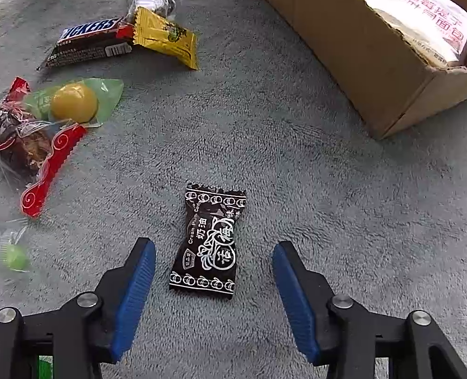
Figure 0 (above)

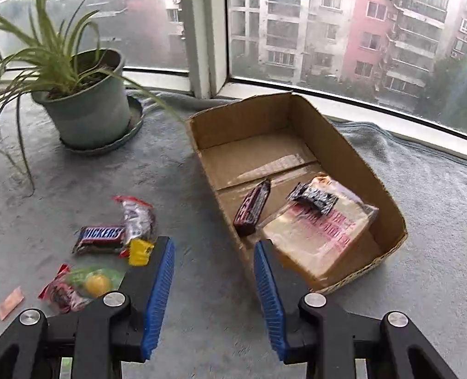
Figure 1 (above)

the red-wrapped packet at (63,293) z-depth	0.238m
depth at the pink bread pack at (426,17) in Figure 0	0.135m
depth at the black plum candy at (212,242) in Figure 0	0.122m
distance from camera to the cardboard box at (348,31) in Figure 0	0.126m
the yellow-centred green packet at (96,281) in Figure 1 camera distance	0.265m
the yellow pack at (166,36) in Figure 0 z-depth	0.143m
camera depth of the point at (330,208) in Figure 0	0.137m
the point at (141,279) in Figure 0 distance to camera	0.096m
